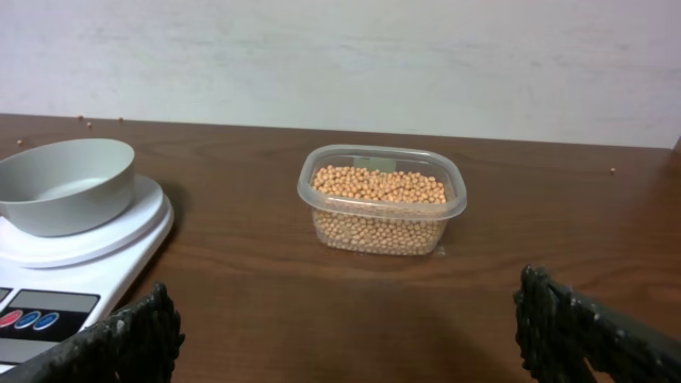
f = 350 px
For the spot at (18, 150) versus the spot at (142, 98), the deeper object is the spot at (142, 98).
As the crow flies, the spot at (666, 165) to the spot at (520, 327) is 64.6 cm.
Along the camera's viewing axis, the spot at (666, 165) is 53.2 cm out.
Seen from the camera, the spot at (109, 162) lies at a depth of 35.8 cm.
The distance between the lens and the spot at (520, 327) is 9.0 cm.
